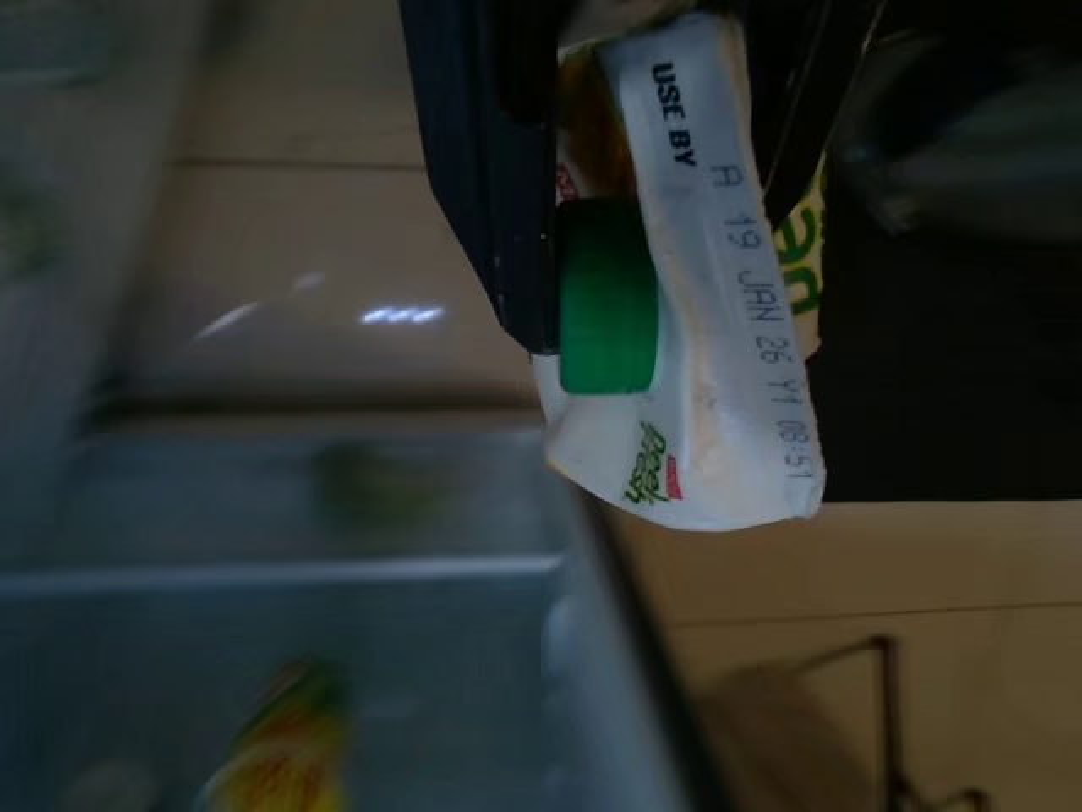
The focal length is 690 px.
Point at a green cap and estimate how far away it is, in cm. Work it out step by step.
Position in the image: (606, 301)
Opposite edges: (559, 297), (657, 295)
Size in the image = √((657 - 559)² + (297 - 295)²) = 98 px
Actual size ≈ 1.1 cm
Distance from the camera = focal length × actual size / size in the image = 690 × 1.1 / 98 = 7.7 cm
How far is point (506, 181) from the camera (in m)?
0.07
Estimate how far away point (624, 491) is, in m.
0.10
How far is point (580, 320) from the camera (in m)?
0.08
